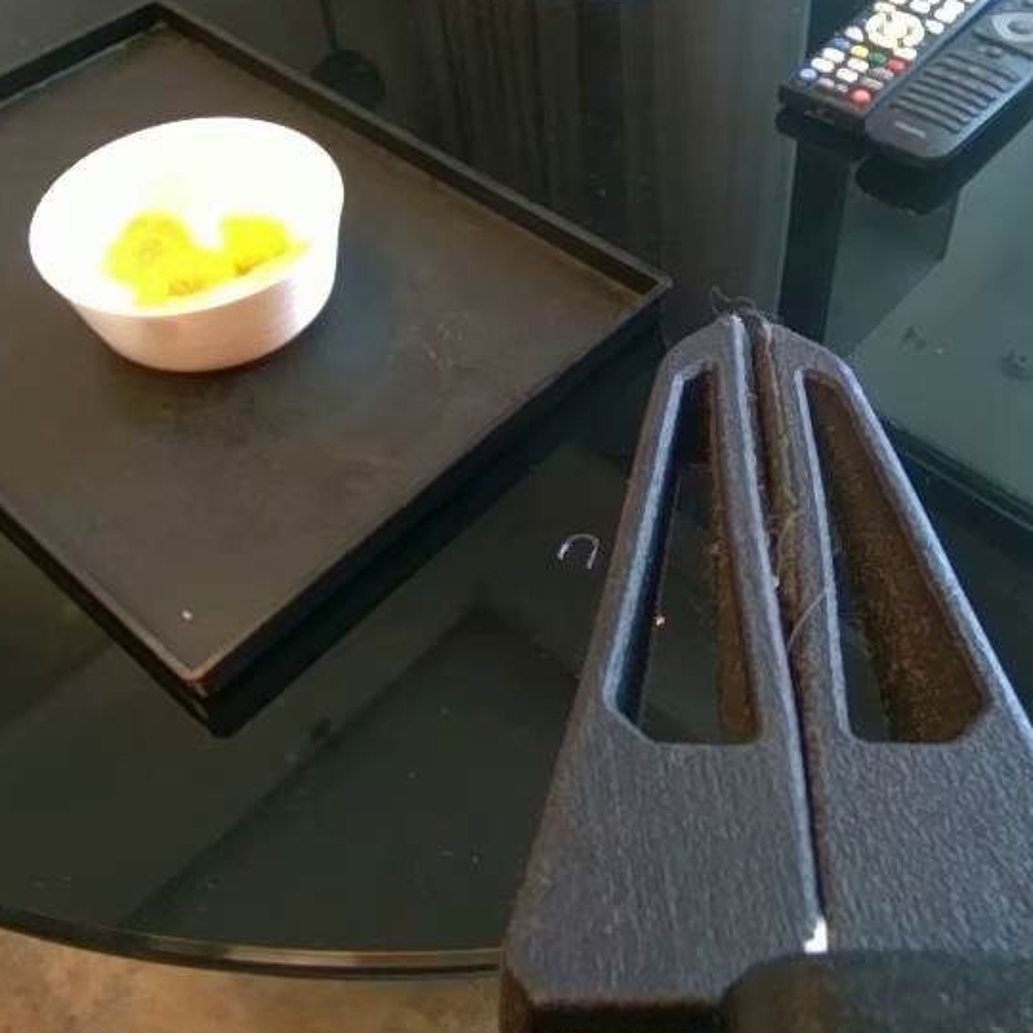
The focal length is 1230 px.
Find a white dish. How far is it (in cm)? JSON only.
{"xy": [197, 168], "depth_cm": 52.5}
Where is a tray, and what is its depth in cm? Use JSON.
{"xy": [197, 493], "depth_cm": 44.6}
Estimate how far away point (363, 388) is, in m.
0.48
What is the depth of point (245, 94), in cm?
62.0
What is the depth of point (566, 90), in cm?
63.1
